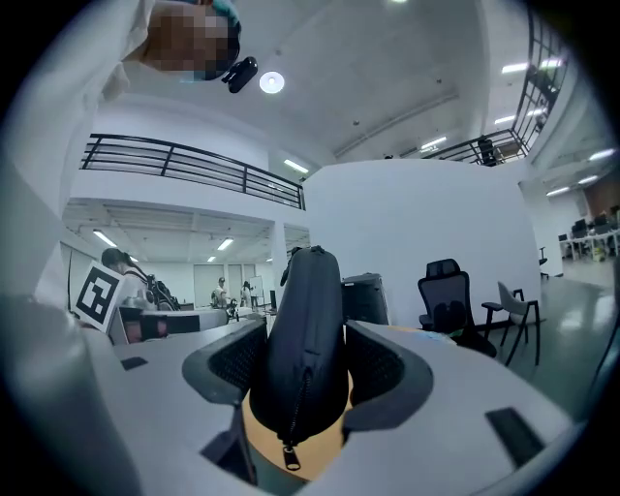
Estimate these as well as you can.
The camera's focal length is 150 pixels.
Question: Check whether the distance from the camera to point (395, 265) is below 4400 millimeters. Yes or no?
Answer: Yes.

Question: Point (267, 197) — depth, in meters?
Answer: The camera is separated from point (267, 197) by 2.997 meters.

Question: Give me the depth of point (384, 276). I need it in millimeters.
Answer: The z-distance from the camera to point (384, 276) is 2082 millimeters.

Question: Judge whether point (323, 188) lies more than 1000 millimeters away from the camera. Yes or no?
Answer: Yes.

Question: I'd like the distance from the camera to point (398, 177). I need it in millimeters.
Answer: The distance between the lens and point (398, 177) is 2001 millimeters.

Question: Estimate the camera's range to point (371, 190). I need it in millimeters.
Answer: The estimated depth of point (371, 190) from the camera is 2306 millimeters.

